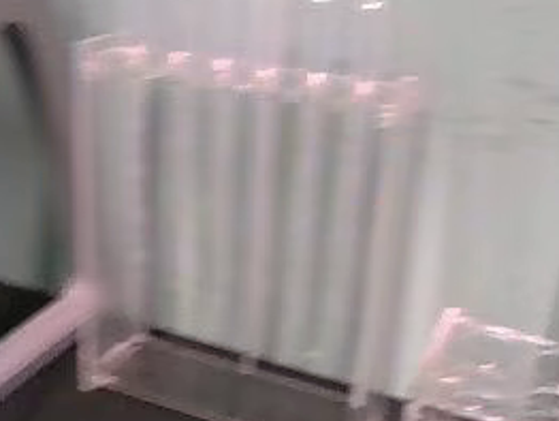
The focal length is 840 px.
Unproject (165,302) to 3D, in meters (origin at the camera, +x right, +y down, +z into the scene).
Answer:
(-0.069, 0.055, 0.508)

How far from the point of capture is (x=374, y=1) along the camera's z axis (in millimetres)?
398

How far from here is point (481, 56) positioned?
38.6 cm

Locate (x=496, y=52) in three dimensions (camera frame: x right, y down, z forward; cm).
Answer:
(9.9, -7.2, 38.3)

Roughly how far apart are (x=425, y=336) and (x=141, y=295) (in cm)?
16.5

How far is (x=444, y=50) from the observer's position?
0.392m

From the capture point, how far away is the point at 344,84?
0.363m

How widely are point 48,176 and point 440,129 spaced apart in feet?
0.812

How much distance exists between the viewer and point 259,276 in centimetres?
47.5

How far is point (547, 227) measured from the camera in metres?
0.400

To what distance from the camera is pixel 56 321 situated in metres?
0.485

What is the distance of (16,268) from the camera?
0.555 meters

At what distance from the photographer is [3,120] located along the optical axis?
51.7cm

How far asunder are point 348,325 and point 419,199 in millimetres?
87

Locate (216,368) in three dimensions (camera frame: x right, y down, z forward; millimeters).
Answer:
(-35, 88, 469)

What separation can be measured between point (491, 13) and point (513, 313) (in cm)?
14.9

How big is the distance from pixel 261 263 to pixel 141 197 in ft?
0.248

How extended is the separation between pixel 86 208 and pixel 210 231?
87 millimetres
